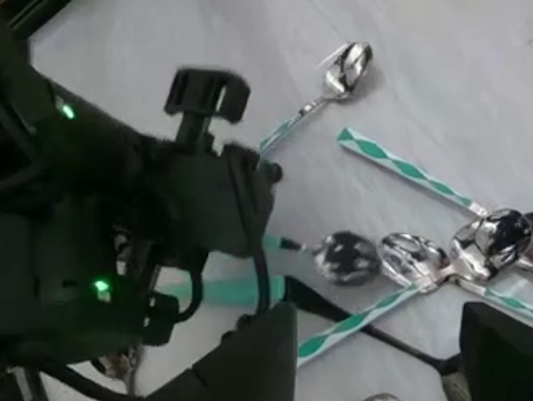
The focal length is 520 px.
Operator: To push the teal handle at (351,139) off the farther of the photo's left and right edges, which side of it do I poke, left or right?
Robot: right
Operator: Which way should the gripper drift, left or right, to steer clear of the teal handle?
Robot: left
